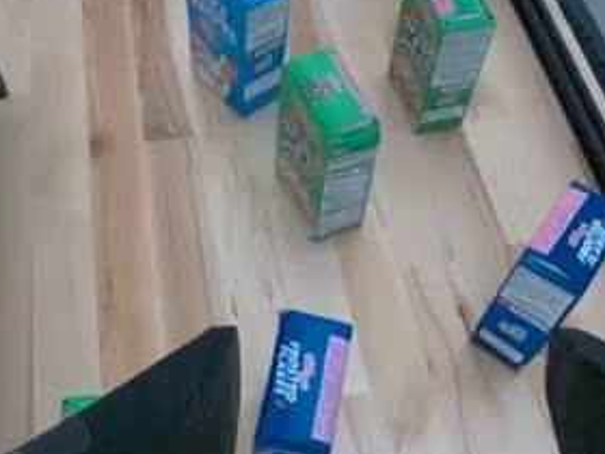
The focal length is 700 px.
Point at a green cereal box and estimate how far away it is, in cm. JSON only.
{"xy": [327, 126], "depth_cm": 43.5}
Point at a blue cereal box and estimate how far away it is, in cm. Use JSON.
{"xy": [552, 275], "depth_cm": 39.8}
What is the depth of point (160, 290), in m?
0.506
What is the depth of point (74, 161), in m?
0.557
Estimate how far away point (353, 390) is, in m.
0.479
